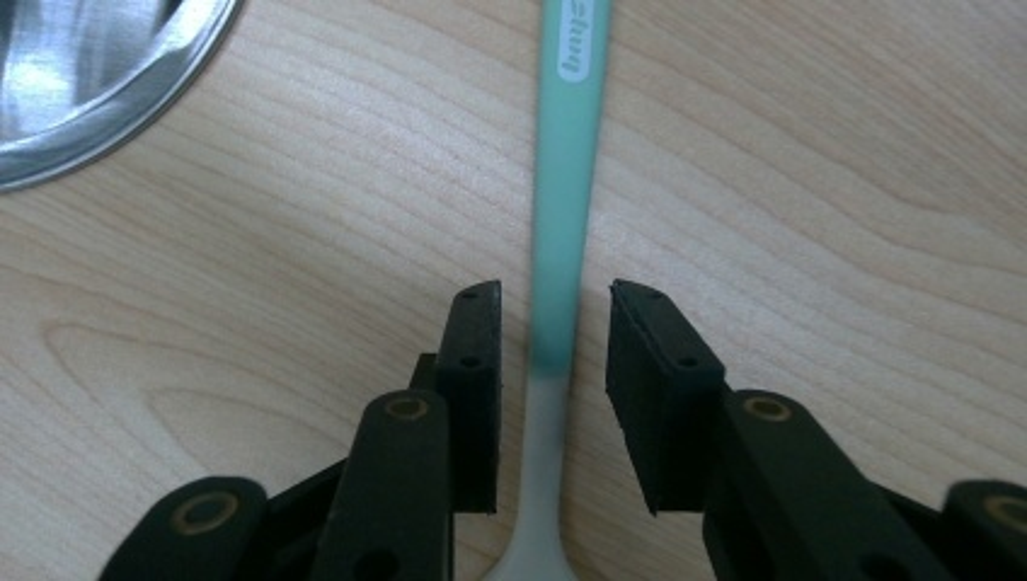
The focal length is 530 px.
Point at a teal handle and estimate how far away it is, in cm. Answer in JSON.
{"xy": [575, 42], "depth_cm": 11.6}
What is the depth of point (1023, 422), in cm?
12.3
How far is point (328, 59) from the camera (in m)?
0.12
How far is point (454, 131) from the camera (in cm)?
12.3
